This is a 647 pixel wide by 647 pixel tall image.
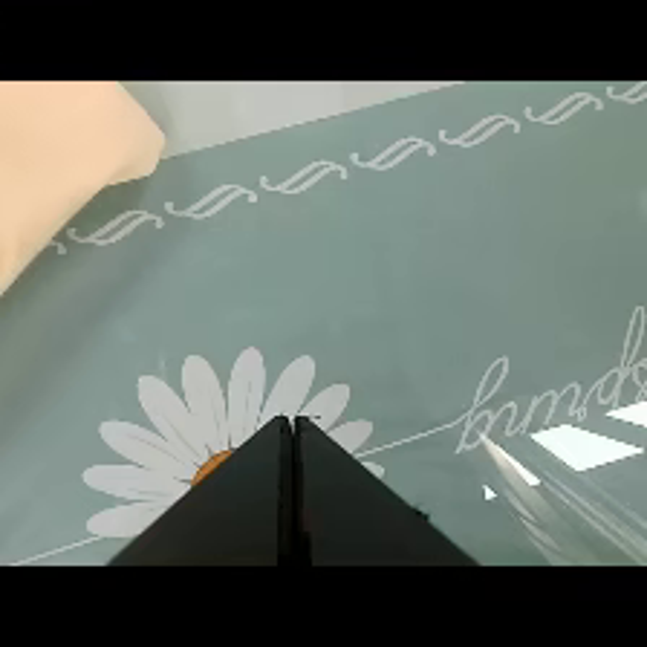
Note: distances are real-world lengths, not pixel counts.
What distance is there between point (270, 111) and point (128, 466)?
143mm

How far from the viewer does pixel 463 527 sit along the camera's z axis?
305 millimetres

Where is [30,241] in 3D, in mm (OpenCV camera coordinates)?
(-93, -32, 238)

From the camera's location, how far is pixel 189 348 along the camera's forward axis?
260 millimetres

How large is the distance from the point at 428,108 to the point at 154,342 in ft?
0.438

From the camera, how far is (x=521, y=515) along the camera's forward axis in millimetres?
309

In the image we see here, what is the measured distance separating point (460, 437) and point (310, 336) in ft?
0.265

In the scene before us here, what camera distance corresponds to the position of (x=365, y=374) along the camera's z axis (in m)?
0.278

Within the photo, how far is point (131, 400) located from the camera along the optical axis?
26.1 cm

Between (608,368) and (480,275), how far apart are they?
75mm

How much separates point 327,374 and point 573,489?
5.11 inches

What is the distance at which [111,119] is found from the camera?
23.5 centimetres

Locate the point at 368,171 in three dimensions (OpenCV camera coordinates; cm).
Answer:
(2.5, -6.1, 25.8)

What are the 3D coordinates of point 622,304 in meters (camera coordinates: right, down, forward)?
(0.136, -0.013, 0.294)

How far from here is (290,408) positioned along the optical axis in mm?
274

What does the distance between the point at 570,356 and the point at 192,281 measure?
16.2 centimetres

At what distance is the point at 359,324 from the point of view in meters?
0.272

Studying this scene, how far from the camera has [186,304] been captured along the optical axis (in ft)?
0.841
